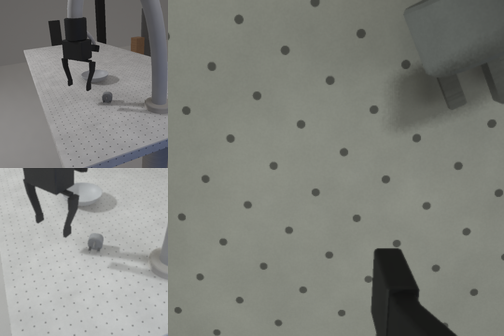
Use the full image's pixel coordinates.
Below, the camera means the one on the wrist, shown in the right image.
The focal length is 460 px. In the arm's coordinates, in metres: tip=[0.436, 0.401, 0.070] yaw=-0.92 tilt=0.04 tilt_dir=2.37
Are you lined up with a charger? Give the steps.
Charger: at (472, 42)
Going straight down, the gripper lands at: (265, 195)
Offset right in the image: about 0.068 m
Offset up in the image: about 0.064 m
Image right, in the arm's axes = (cos(yaw), sin(yaw)) = (cos(-0.92), sin(-0.92)) = (0.606, -0.796)
Image up, in the arm's axes = (-sin(yaw), cos(yaw)) = (0.796, 0.606)
Move = offset right * image right + offset up * image up = 0.068 * (0.606, -0.796) + 0.064 * (0.796, 0.606) = (0.092, -0.015) m
Target = tip + move = (0.436, 0.401) + (0.092, -0.015) = (0.528, 0.386) m
Distance to move = sqrt(0.092^2 + (-0.015)^2) = 0.093 m
Lined up (within 0.02 m)? 0.093 >= 0.02, so no
